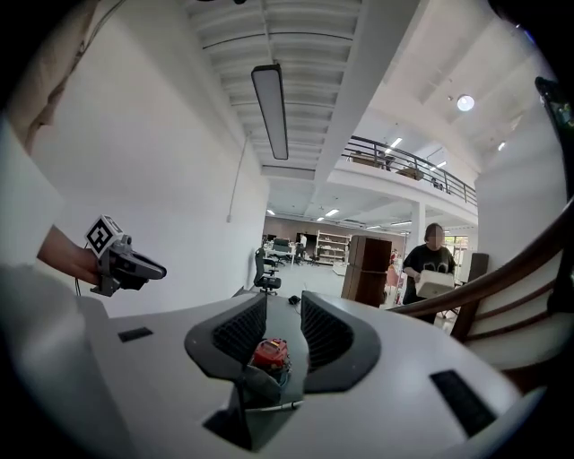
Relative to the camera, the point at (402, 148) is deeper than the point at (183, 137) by 1.9m.
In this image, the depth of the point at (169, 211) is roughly 0.8m.
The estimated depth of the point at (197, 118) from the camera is 0.8m.
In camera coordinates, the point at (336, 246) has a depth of 5.5m.
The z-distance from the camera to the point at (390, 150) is 2.6m.
